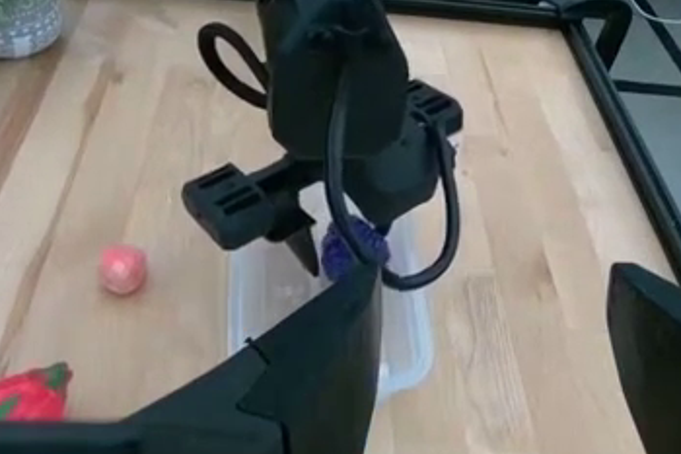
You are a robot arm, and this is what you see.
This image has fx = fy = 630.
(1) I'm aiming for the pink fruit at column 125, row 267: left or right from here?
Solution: left
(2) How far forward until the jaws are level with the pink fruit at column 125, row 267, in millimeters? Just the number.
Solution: 277
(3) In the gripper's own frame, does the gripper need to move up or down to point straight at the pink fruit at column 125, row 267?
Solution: down
